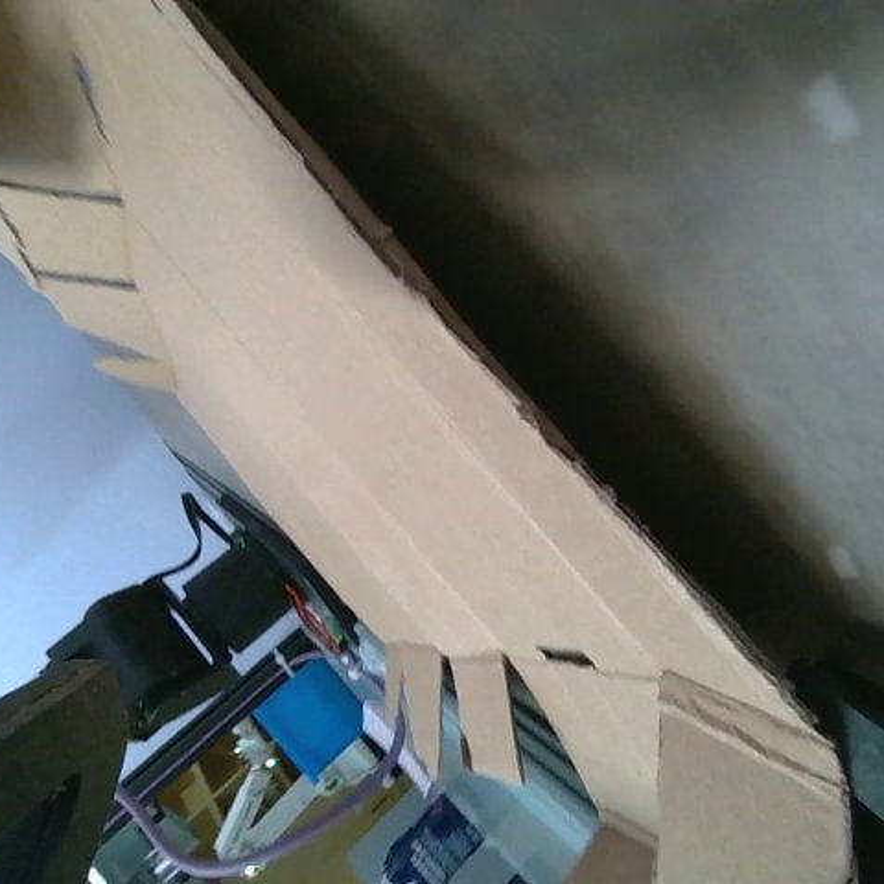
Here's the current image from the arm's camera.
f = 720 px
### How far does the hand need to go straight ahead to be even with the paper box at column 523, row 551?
4.4 centimeters.

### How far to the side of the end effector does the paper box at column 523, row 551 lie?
Right 1.4 centimeters.

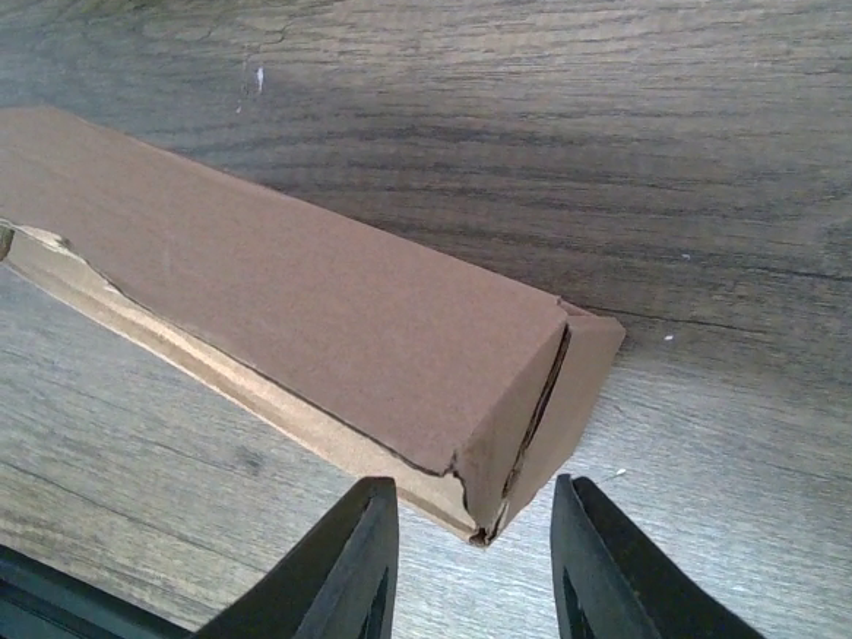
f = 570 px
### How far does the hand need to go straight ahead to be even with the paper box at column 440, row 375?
1.0 centimeters.

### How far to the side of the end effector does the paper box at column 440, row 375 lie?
Left 0.6 centimeters.

